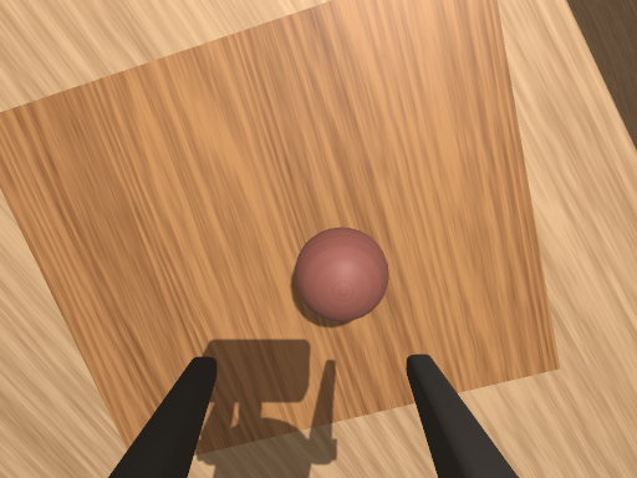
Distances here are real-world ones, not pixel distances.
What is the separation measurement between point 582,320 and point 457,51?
199mm

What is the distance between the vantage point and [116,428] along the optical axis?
312 millimetres

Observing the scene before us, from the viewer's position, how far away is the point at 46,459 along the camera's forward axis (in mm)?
321

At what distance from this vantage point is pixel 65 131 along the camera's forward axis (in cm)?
25.7

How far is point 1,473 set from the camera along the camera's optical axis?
0.325m

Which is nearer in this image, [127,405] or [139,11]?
[139,11]

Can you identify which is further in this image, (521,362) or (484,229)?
(521,362)

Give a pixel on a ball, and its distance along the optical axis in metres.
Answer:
(341, 274), 0.218 metres

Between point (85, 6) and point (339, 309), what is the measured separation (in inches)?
9.06

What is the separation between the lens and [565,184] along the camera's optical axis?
10.18 inches

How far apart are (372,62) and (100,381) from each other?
0.293 metres

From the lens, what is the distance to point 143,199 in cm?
26.7

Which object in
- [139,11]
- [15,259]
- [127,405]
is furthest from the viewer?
[127,405]

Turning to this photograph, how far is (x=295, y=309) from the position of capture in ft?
0.931

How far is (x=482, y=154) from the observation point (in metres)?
0.255

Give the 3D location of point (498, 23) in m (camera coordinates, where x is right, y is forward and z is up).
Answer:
(0.104, 0.236, 0.125)

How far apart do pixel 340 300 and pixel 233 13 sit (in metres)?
0.178

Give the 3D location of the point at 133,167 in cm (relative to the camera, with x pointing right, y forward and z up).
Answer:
(-11.9, 26.2, 4.6)
